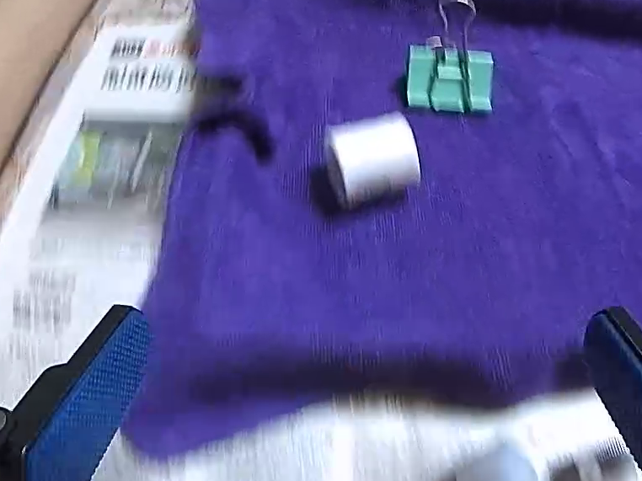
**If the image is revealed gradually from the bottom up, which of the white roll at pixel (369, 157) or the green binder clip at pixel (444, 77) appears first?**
the white roll

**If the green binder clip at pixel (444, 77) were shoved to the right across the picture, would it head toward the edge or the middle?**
the edge

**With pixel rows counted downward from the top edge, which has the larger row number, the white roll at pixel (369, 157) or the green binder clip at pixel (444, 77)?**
the white roll

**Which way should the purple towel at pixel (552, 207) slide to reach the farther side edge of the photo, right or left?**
left

